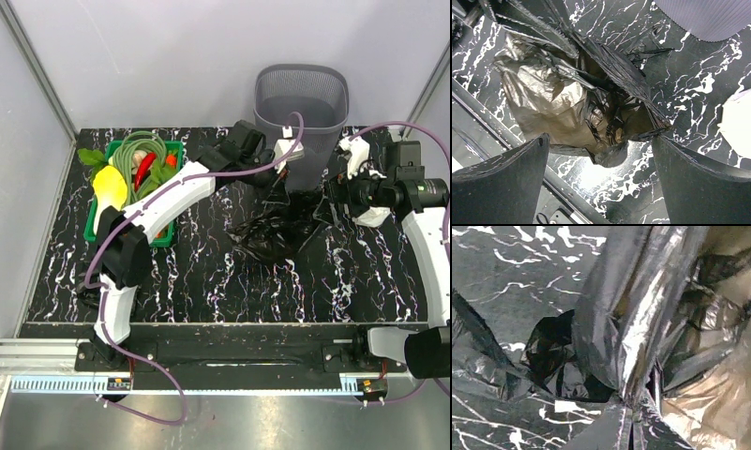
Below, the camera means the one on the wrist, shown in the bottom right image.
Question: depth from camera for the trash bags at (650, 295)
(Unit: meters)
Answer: 0.120

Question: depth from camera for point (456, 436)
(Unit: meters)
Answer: 0.323

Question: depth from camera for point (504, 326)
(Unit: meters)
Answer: 0.343

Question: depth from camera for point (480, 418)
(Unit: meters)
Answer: 0.328

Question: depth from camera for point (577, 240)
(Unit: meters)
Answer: 0.366

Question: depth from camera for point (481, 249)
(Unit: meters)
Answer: 0.351

